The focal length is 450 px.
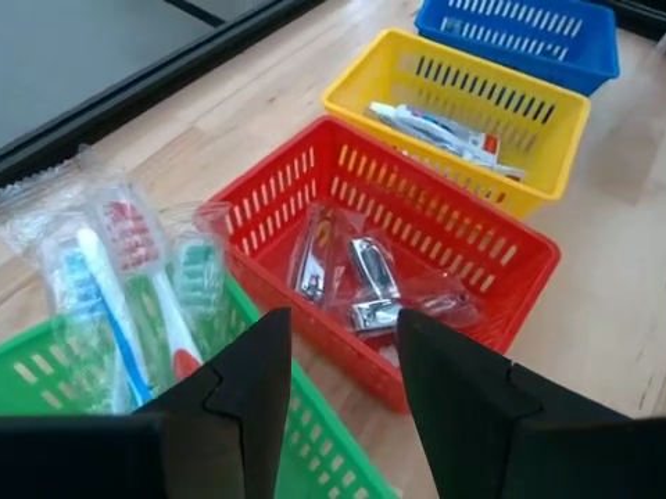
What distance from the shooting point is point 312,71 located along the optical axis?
395mm

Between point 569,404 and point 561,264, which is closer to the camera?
point 569,404

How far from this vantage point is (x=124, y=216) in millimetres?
168

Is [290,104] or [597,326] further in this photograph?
[290,104]

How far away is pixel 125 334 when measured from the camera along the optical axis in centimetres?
16.3

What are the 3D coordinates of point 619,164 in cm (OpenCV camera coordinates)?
(22.6, -6.7, 36.7)

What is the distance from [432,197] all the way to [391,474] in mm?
146

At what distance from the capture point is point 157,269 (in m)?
0.177

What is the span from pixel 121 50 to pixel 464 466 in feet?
6.908

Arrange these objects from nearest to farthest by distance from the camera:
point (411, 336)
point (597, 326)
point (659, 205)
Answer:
point (411, 336) < point (597, 326) < point (659, 205)

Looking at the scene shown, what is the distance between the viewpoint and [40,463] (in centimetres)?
3.4

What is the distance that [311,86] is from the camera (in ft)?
1.252

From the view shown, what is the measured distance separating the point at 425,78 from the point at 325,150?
128 millimetres

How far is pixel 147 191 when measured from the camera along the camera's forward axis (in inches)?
11.63

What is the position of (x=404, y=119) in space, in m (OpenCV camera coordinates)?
(0.051, -0.095, 0.332)

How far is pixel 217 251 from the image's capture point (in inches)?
7.66

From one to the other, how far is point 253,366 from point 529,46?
1.465 ft
